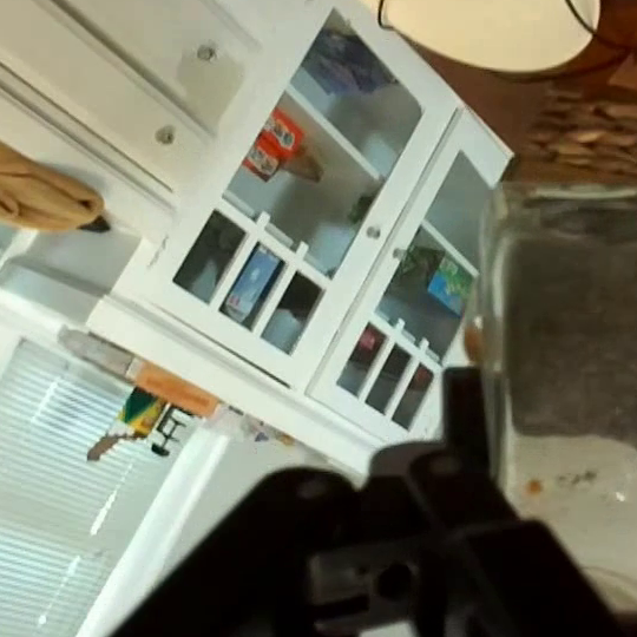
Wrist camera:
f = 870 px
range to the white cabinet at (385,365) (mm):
2316
